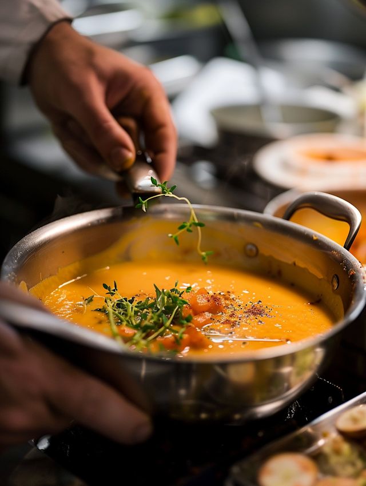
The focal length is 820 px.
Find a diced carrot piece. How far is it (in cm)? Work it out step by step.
Pixel: (206, 303)
Endpoints: (189, 302), (223, 305)
Apparent size = √((223 − 189)² + (305 − 302)²) = 34 px
Physical size ≈ 2.5 cm
Distance = focal length × physical size ÷ apparent size = 820 × 2.5 ÷ 34 = 60.3 cm
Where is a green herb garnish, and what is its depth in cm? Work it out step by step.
Pixel: (147, 315)
Endpoints: (85, 301), (191, 317)
Apparent size = √((191 − 85)² + (317 − 301)²) = 107 px
Physical size ≈ 7.5 cm
Distance = focal length × physical size ÷ apparent size = 820 × 7.5 ÷ 107 = 57.5 cm
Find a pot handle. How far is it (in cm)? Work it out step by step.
Pixel: (329, 211)
Endpoints: (296, 198), (360, 223)
Apparent size = √((360 − 296)² + (223 − 198)²) = 69 px
Physical size ≈ 5.1 cm
Distance = focal length × physical size ÷ apparent size = 820 × 5.1 ÷ 69 = 60.6 cm
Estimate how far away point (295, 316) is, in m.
0.615
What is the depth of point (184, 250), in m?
0.695
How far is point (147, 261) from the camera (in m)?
0.693
